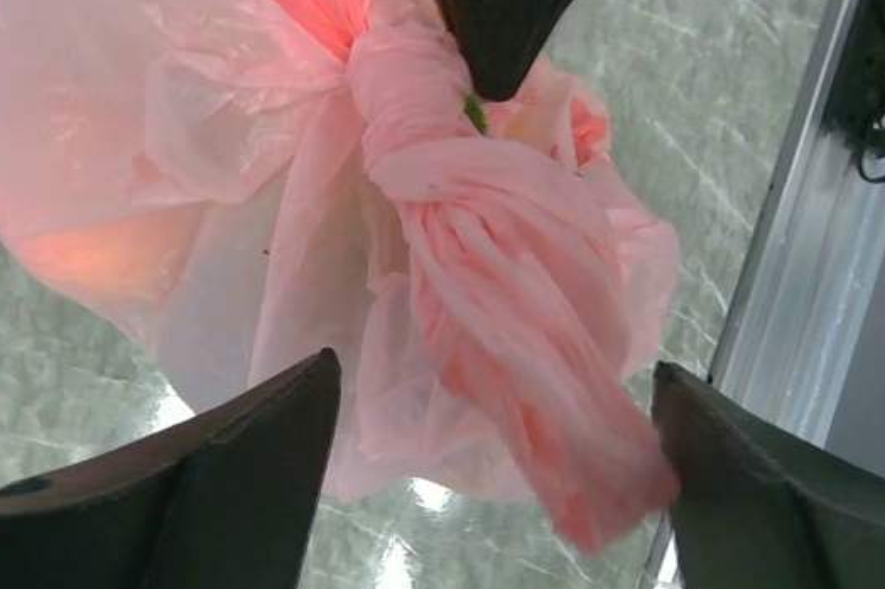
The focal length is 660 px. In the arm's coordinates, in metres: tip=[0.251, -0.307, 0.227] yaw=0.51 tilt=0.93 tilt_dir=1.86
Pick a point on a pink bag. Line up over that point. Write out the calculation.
Pink bag: at (296, 80)
Where the gripper would land: (494, 373)
Gap right in the picture ≈ -0.046 m
Gap up in the picture ≈ 0.081 m
Picture right, in the arm's axes = (cos(yaw), sin(yaw)) = (cos(0.51), sin(0.51)) = (0.873, 0.488)
Picture up, in the arm's axes = (-sin(yaw), cos(yaw)) = (-0.488, 0.873)
Move = gap right × picture right + gap up × picture up = -0.046 × (0.873, 0.488) + 0.081 × (-0.488, 0.873) = (-0.080, 0.048) m
New position = tip + move = (0.251, -0.307) + (-0.080, 0.048) = (0.171, -0.259) m
Distance to move = √((-0.080)² + 0.048²) = 0.093 m
Lined up to begin with (within 0.02 m)? 0.093 ≥ 0.02, so no
